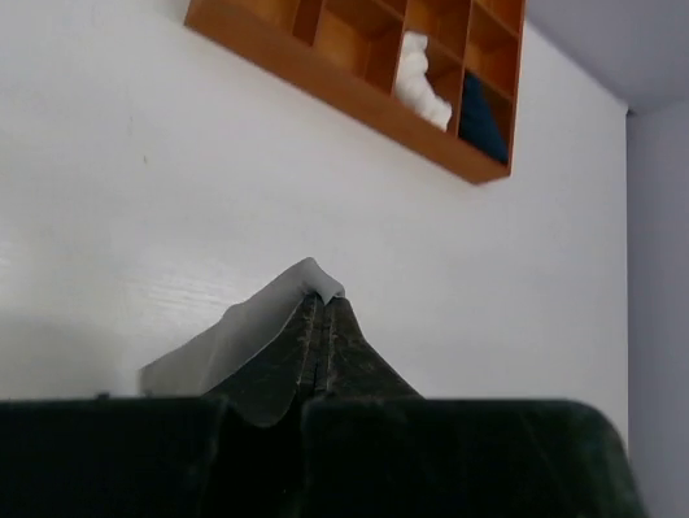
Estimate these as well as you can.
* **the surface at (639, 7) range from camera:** 63.5 cm.
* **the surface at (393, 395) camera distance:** 7.7 cm.
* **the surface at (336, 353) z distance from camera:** 9.8 cm.
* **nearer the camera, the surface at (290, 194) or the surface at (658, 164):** The surface at (290, 194).
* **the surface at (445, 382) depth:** 50.9 cm.
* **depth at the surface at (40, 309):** 30.8 cm.
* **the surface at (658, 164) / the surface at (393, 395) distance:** 91.4 cm.
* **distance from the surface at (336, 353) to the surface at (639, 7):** 73.9 cm.
